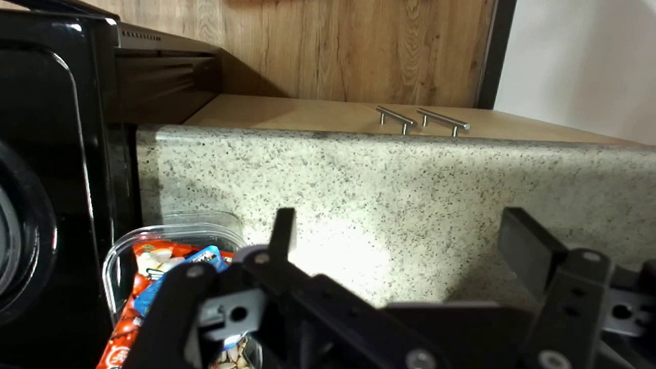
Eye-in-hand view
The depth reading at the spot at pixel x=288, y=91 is 1182 mm.
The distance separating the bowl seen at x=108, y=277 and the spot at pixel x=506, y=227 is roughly 341 mm.
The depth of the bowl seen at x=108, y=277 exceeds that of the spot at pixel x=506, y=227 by 188 mm.
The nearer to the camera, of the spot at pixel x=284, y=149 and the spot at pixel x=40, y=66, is the spot at pixel x=40, y=66.
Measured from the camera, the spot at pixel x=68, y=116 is 304 mm away.
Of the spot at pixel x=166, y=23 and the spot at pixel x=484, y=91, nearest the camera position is the spot at pixel x=166, y=23.
